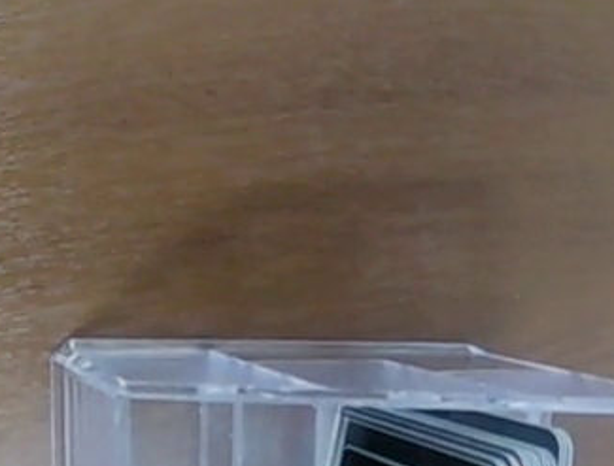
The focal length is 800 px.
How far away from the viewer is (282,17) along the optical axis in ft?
0.569

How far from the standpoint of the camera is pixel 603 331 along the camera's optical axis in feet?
0.597

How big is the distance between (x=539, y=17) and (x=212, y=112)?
0.082 meters

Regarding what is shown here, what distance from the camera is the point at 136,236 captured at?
167 mm

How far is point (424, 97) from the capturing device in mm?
177

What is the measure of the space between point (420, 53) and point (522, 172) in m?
0.036

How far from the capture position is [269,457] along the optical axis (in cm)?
16.5

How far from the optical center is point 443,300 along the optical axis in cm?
17.6

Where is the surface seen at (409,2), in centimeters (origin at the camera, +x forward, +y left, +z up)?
(17.8, -2.4, 5.4)

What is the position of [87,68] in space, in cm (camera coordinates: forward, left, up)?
(16.7, 4.7, 3.7)

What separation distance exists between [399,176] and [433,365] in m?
0.043

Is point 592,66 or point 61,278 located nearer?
point 61,278

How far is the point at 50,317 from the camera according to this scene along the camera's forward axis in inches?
6.41

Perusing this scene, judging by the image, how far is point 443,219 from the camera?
0.580 ft

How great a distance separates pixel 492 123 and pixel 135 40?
0.269 feet

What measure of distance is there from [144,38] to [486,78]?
7.8 cm

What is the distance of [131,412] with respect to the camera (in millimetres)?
164

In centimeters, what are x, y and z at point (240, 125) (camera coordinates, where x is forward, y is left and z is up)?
(17.1, 1.4, 2.3)

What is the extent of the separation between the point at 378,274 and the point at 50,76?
8.4 cm
